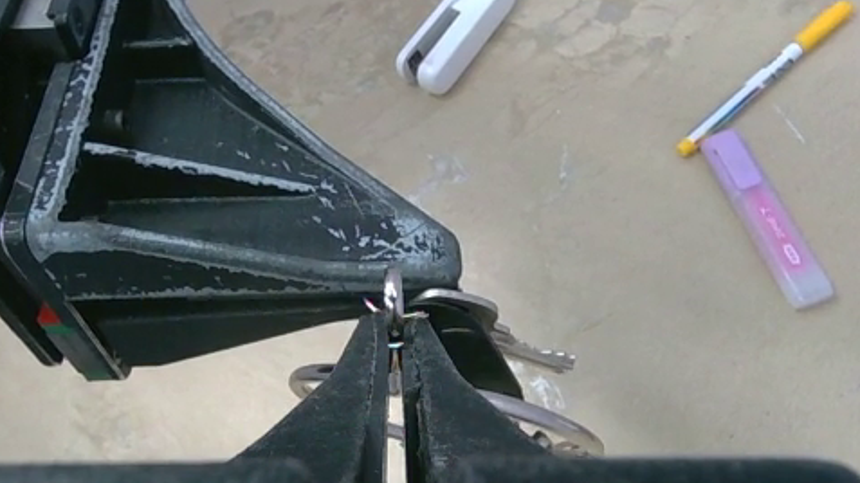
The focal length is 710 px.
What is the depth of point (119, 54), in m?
0.161
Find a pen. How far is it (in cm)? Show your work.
Location: (826, 24)
Endpoints: (680, 154), (849, 2)
Span in pixels = sqrt((849 - 680)**2 + (154 - 2)**2) = 227 px
Real span ~ 14.5 cm
Depth = focal length * real span / span in pixels = 710 * 14.5 / 227 = 45.4 cm
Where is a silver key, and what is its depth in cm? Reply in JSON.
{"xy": [478, 305], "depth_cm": 15.0}
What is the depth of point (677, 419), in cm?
38.9
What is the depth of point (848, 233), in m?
0.397
